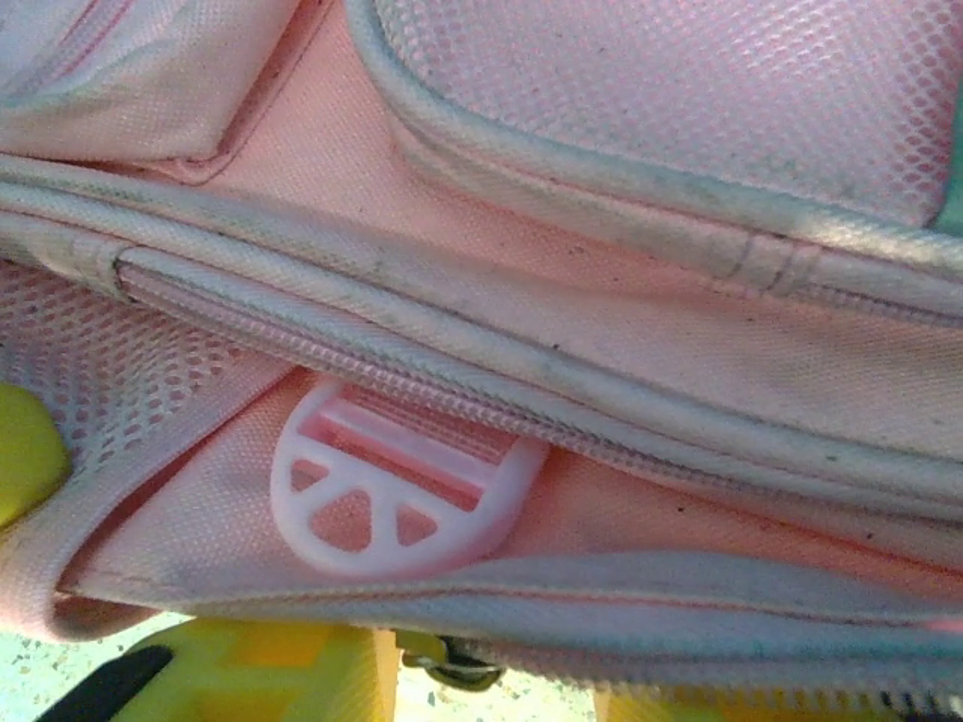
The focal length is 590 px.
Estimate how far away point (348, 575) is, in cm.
8.0
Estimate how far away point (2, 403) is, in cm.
8.3
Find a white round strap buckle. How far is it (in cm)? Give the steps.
Pixel: (399, 489)
Edges: (373, 577), (424, 408)
Size in pixels = sqrt((424 - 373)**2 + (577 - 408)**2) = 177 px
Actual size ~ 2.5 cm
Depth = focal length * actual size / size in pixels = 590 * 2.5 / 177 = 8.3 cm
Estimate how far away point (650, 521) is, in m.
0.09
